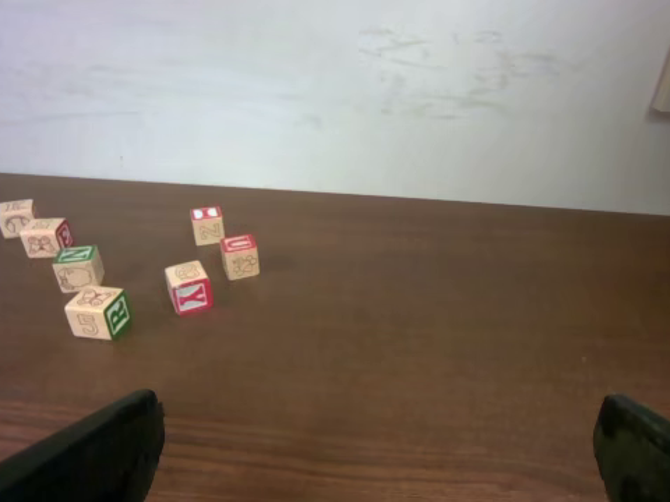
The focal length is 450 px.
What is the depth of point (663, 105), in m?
0.550
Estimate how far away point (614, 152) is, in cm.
59.2
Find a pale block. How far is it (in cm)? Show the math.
Location: (97, 308)
Edges: (97, 286), (97, 338)
Span in the image = 338 − 286 = 52 px
True span ≈ 4.0 cm
Distance from the camera = focal length × true span ÷ span in the image = 450 × 4.0 ÷ 52 = 34.6 cm
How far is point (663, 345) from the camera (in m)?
0.387
